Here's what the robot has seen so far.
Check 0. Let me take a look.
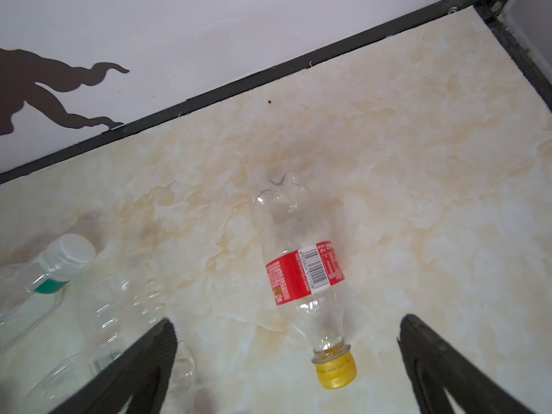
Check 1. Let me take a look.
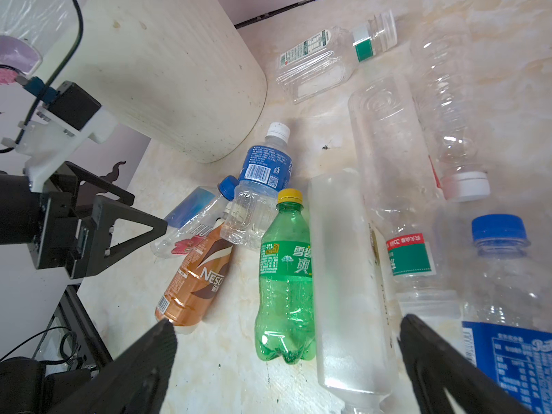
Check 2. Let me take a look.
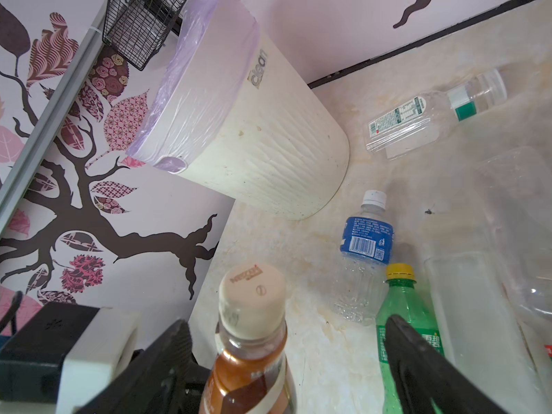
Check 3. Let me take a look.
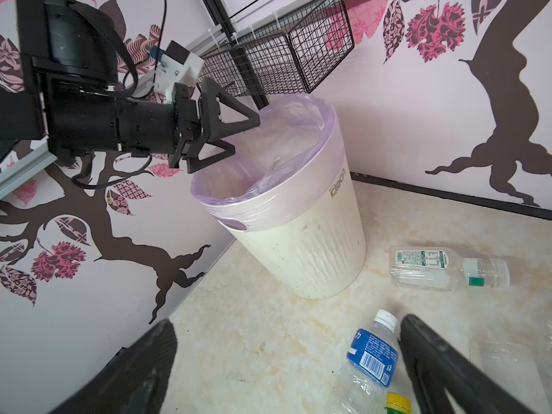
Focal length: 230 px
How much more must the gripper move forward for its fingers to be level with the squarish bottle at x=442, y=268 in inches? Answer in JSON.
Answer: {"result_in": 8.5}
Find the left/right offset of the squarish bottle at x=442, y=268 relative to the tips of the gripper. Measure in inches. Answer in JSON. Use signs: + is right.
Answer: {"right_in": 9.8}
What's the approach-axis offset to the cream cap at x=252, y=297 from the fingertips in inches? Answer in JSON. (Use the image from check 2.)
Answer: {"result_in": 0.8}
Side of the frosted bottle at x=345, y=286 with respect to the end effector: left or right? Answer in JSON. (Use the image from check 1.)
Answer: {"result": "right"}
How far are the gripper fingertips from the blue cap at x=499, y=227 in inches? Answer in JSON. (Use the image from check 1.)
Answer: {"result_in": 6.8}
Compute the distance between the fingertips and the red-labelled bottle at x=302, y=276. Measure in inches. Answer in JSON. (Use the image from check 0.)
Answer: {"result_in": 3.3}
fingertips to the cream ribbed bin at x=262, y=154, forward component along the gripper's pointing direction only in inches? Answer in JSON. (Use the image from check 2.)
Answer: {"result_in": 9.9}
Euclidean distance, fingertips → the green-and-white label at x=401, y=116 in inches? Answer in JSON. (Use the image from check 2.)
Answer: {"result_in": 12.5}
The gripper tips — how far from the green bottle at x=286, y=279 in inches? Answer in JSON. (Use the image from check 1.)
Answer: {"result_in": 5.0}
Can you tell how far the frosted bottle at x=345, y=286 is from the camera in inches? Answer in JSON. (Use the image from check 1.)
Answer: {"result_in": 7.5}
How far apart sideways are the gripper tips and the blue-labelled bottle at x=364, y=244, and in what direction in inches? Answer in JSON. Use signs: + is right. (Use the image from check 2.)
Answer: {"right_in": 3.9}
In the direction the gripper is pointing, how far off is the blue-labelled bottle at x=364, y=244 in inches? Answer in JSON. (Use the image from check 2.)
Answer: {"result_in": 6.7}
